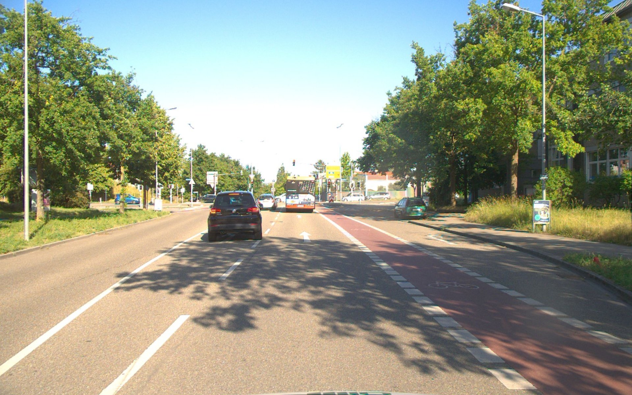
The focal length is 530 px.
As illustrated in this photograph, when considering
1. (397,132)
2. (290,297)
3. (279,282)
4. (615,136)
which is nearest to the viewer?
(290,297)

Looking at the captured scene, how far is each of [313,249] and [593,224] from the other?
9857 mm

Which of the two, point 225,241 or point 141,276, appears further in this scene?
point 225,241

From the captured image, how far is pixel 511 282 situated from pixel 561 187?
2339 cm

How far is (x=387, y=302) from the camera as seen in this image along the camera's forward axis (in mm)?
7906

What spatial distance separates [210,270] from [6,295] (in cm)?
368

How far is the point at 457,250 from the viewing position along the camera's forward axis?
1562cm

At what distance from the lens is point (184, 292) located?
867cm

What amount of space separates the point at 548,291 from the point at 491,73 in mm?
19359

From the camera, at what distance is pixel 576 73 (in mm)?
27037

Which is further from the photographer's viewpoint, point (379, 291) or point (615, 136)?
point (615, 136)

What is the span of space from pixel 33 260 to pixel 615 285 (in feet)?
45.5

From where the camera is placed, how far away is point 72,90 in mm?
26459

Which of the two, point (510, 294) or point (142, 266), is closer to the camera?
point (510, 294)

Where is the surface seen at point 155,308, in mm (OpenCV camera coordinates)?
(-2332, 1525, 7468)

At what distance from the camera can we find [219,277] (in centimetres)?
1002

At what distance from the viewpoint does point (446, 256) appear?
14.1 m

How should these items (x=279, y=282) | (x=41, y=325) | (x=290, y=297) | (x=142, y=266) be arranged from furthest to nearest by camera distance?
(x=142, y=266) > (x=279, y=282) > (x=290, y=297) > (x=41, y=325)

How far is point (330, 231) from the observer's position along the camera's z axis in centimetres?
2316

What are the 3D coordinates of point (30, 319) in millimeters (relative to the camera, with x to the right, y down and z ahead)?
(-3821, 1567, 6983)

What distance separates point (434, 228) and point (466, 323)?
64.0ft

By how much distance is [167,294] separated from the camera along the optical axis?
8.55 m

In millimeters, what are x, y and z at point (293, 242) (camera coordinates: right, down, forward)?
(-931, 1512, 17529)
